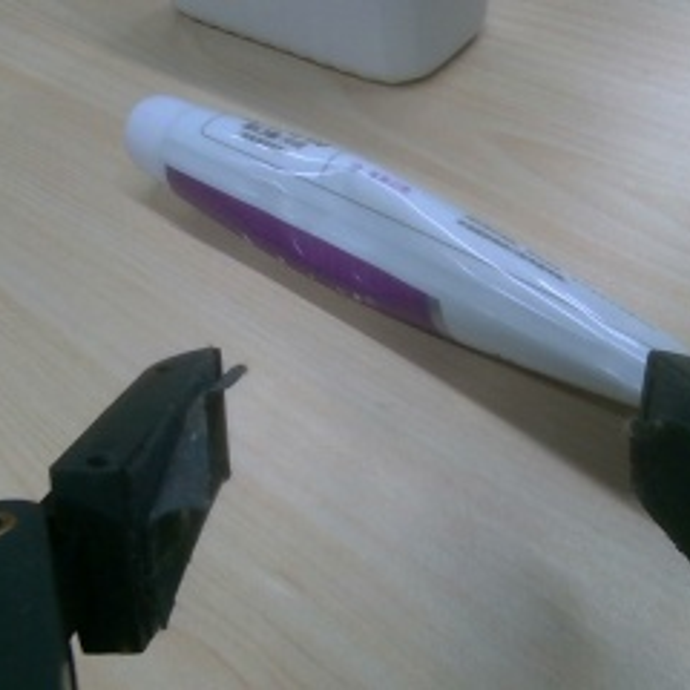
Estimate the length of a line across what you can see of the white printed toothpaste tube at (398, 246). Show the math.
True size ≈ 3.3 cm
Endpoints: (369, 303), (427, 193)
Size in pixels = √((427 − 369)² + (303 − 193)²) = 124 px
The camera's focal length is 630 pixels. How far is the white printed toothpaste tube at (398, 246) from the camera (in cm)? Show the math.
Depth = focal length × true size ÷ size in pixels = 630 × 3.3 ÷ 124 = 16.8 cm
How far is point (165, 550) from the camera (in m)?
0.074
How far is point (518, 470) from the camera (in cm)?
15.3
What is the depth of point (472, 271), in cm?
15.2
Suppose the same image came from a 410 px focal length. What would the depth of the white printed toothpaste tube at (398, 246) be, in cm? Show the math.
Depth = focal length × true size ÷ size in pixels = 410 × 3.3 ÷ 124 = 10.9 cm
